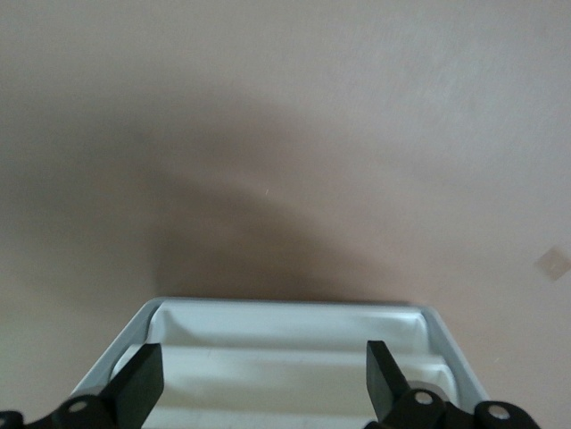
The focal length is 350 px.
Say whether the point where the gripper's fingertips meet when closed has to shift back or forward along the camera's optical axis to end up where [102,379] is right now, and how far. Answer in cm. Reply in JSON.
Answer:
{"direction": "forward", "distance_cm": 8.3}

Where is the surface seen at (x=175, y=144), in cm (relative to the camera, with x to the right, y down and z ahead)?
(-9.9, -6.5, 30.3)

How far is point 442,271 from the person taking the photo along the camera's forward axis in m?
0.325

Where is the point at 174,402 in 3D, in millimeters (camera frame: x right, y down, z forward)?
(-88, 142, 264)

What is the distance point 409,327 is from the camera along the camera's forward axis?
31.9cm

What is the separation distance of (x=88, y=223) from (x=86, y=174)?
49 mm

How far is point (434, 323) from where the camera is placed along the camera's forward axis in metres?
0.307

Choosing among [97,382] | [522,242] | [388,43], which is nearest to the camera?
[97,382]

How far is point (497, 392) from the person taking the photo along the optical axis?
0.367 m

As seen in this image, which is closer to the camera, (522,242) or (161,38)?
(161,38)

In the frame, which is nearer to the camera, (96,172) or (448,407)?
(448,407)

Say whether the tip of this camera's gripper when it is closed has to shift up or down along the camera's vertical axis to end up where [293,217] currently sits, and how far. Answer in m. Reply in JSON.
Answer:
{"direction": "up", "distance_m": 0.063}

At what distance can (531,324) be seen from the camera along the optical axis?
0.337 metres

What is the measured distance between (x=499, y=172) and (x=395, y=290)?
14.0 centimetres

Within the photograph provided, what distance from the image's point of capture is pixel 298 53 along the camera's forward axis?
27.2cm

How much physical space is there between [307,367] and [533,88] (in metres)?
0.278

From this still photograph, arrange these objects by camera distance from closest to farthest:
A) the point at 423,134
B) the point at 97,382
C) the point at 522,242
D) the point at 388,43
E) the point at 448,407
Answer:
1. the point at 448,407
2. the point at 97,382
3. the point at 388,43
4. the point at 423,134
5. the point at 522,242

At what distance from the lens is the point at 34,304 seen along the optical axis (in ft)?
1.225

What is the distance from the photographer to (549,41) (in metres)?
0.257

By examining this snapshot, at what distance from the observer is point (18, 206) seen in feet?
1.099

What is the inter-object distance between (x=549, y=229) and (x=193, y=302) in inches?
13.23

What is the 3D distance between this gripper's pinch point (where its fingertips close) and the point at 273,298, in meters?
0.185

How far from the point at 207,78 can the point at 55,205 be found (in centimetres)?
19.5

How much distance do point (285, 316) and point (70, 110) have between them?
27.0 cm

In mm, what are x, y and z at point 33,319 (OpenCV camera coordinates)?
(-283, 112, 381)

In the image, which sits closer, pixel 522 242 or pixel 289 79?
pixel 289 79

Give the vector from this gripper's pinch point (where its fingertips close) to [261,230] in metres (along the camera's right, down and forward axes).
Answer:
(-0.014, -0.051, 0.161)
